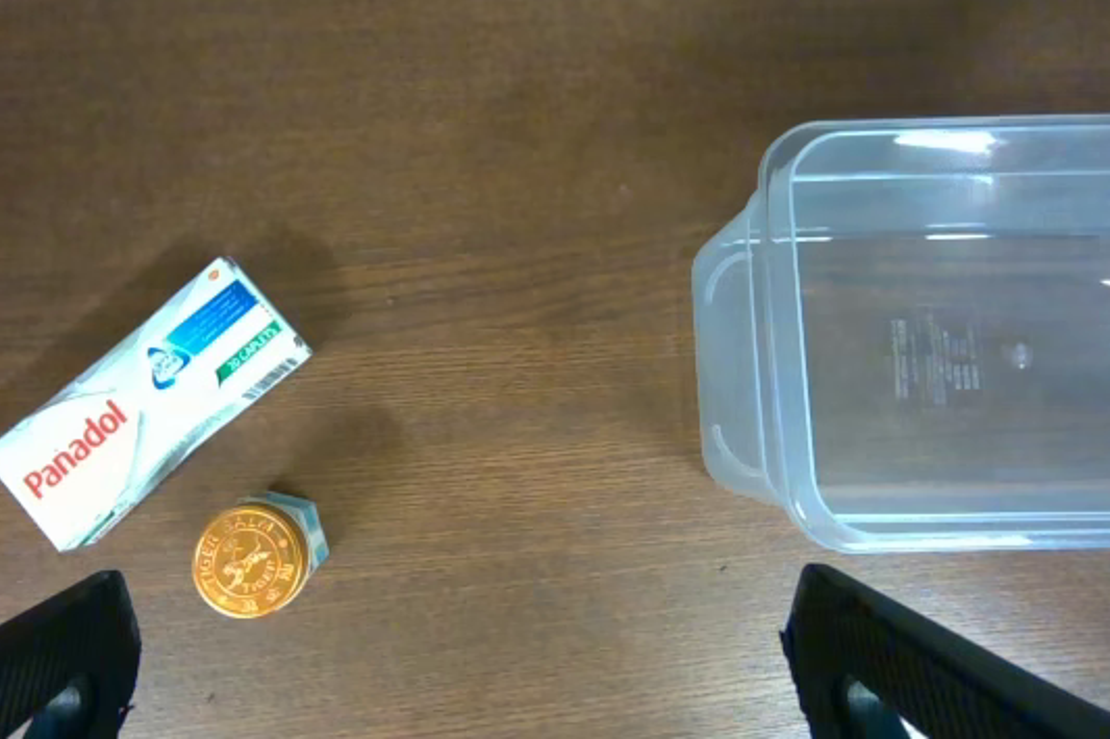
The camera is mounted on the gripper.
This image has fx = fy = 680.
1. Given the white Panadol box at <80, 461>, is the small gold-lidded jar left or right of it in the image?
right
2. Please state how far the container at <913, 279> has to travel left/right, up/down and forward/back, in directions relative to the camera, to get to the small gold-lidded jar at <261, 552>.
left by 27.6cm / down by 10.4cm / back by 7.4cm
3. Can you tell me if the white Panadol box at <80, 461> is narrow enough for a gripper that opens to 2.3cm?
no
